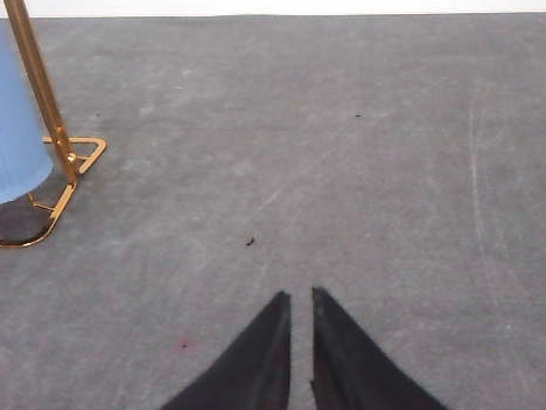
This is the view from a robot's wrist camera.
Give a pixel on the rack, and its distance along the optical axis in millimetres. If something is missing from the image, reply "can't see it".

(37,87), 327 millimeters

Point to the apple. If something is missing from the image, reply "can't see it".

can't see it

